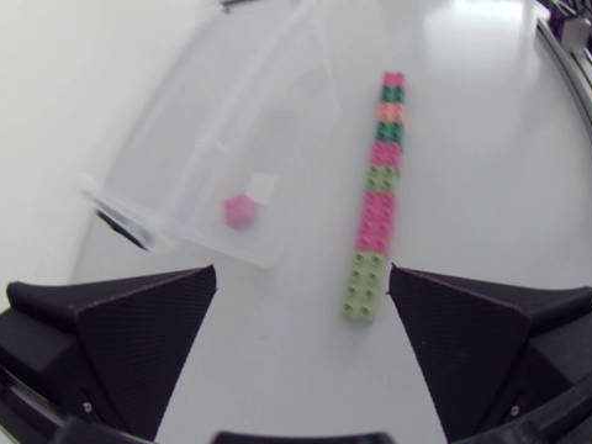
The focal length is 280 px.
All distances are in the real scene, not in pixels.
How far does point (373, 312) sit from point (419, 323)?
17.5cm

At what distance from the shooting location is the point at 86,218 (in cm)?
48.9

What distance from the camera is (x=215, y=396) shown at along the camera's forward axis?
0.271m

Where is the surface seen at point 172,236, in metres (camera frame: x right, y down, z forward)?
(-0.072, 0.009, 0.152)

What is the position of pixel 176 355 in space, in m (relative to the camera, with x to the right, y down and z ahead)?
(-0.035, 0.040, 0.071)

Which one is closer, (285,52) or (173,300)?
(173,300)

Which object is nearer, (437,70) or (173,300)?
(173,300)

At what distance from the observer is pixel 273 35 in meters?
0.176

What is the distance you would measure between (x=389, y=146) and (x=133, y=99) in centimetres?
60.7

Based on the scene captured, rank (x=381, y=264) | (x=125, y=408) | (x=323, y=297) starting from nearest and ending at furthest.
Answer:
1. (x=125, y=408)
2. (x=381, y=264)
3. (x=323, y=297)

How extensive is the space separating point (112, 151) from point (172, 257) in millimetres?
361

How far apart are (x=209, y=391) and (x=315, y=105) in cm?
40.8

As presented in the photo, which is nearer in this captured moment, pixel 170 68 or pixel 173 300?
pixel 173 300

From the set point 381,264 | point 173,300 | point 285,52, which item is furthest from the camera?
point 381,264

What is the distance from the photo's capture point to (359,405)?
0.221 meters

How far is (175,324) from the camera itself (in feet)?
0.236

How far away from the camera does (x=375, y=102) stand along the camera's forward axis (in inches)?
13.64

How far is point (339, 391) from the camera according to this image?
234 mm

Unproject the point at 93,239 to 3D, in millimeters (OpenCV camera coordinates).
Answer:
(-424, 46, 473)

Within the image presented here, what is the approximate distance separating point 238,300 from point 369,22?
53.4 centimetres

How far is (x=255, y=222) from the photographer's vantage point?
338 mm

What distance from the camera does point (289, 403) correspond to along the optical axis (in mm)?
244

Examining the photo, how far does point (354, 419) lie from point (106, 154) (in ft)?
2.181
